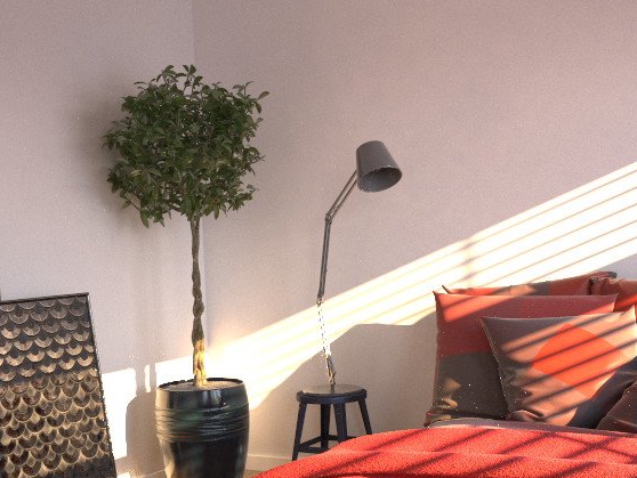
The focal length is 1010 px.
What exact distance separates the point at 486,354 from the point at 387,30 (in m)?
1.76

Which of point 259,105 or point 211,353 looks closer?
point 259,105

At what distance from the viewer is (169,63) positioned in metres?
5.24

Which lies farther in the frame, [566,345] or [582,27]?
[582,27]

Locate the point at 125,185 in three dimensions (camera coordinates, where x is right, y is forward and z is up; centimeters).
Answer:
(-91, 484, 25)

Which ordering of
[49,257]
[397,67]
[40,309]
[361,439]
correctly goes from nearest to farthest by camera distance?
[361,439], [40,309], [49,257], [397,67]

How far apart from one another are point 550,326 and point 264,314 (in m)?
1.87

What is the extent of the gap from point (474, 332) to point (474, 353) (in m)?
0.09

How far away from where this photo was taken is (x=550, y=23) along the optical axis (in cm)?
446

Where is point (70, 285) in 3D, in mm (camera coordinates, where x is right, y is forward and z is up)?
(-1103, 4559, -211)

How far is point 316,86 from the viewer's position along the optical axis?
199 inches

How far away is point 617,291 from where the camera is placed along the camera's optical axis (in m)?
4.05

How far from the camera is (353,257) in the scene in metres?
4.98

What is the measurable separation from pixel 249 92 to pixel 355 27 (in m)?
0.67

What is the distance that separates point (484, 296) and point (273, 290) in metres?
1.41

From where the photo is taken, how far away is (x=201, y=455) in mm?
4556

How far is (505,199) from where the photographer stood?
458 centimetres

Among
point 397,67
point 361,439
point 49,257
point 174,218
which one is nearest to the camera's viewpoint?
point 361,439

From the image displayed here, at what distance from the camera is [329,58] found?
5.02 metres

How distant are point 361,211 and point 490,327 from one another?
129 cm

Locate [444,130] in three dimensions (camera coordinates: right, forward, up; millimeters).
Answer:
(588, 4718, 503)

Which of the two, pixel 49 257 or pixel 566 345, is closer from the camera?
pixel 566 345

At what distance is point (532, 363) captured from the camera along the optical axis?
12.0 feet
